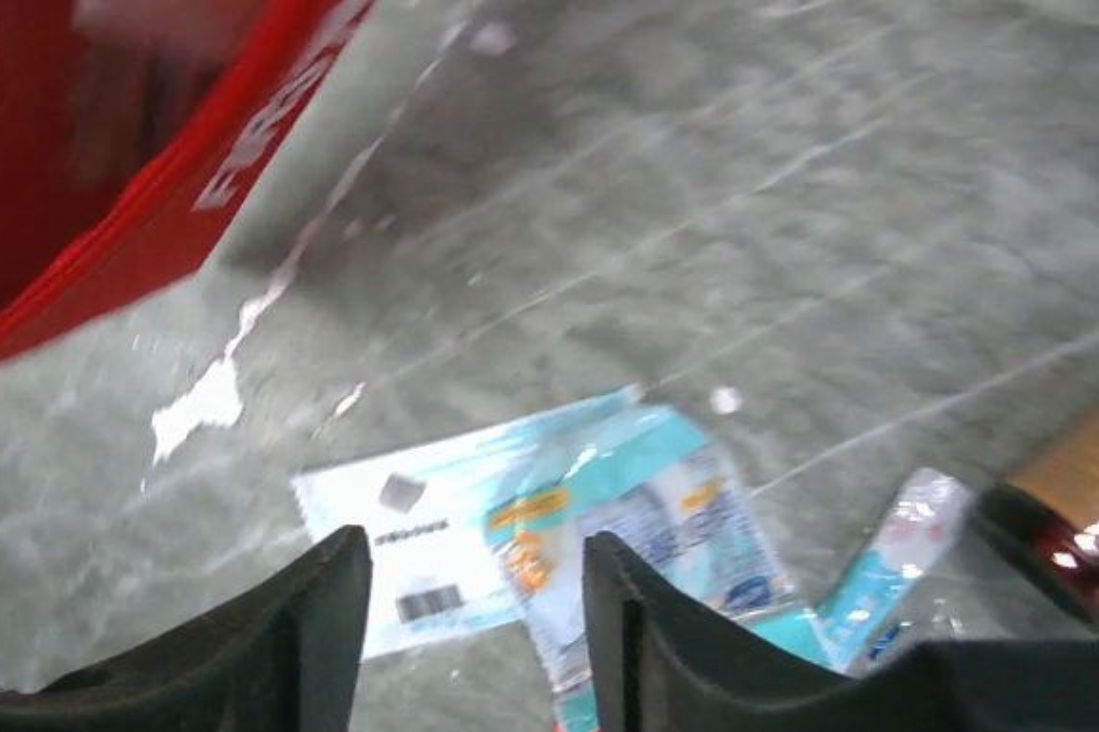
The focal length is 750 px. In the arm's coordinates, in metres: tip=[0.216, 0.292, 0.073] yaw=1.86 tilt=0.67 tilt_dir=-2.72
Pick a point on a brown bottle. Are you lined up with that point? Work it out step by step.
Brown bottle: at (1037, 514)
Where the gripper would land if lowered vertically: (517, 459)
Gap right in the image ≈ 0.124 m
Gap up in the image ≈ -0.004 m
Image right, in the arm's axes = (cos(yaw), sin(yaw)) = (cos(1.86), sin(1.86)) = (-0.285, 0.958)
Image up, in the arm's axes = (-sin(yaw), cos(yaw)) = (-0.958, -0.285)
Move = gap right × image right + gap up × image up = 0.124 × (-0.285, 0.958) + (-0.004) × (-0.958, -0.285) = (-0.032, 0.120) m
New position = tip + move = (0.216, 0.292) + (-0.032, 0.120) = (0.184, 0.412) m
Distance to move = √((-0.032)² + 0.120²) = 0.124 m
Lined up (within 0.02 m)? 0.124 ≥ 0.02, so no
